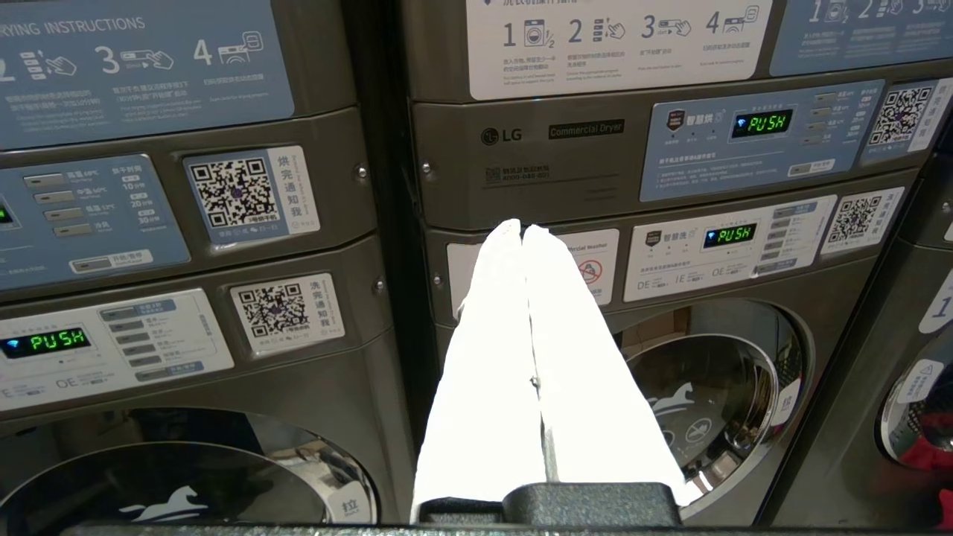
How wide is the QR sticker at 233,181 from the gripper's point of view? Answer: 6.2 cm
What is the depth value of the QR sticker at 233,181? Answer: 43.0 cm
